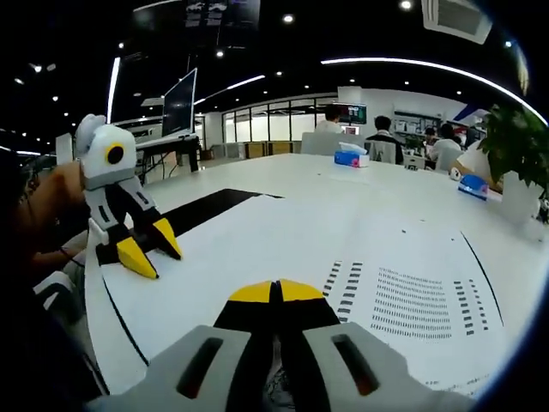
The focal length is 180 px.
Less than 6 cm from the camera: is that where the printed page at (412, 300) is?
No
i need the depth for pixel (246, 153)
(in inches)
223.5 in from the camera.
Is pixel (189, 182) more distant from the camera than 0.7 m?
No
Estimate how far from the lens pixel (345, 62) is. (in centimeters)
About 265.6 cm.
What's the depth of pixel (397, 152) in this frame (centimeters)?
It's 169.6 cm away.
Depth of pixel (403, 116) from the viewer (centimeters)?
About 340.2 cm.
